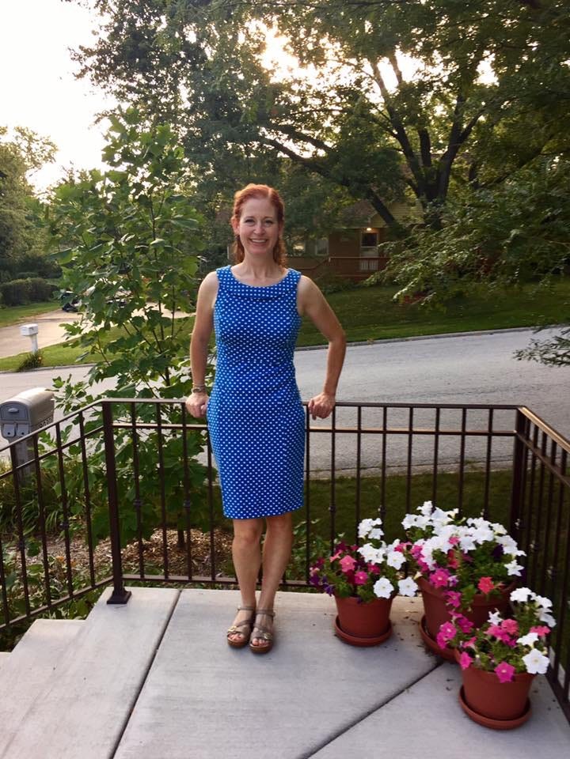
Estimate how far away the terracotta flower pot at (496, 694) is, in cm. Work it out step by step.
Edge pixels: (459, 697), (530, 697)
Real size ≈ 23.0 cm
Size in the image = 530 - 459 = 71 px
Focal length ≈ 610 px
Depth = focal length × real size / size in the image = 610 × 23.0 / 71 = 197.6 cm
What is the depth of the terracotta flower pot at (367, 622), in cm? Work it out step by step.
Edge pixels: (334, 623), (391, 623)
Real size ≈ 22.7 cm
Size in the image = 391 - 334 = 57 px
Depth = focal length × real size / size in the image = 610 × 22.7 / 57 = 242.9 cm
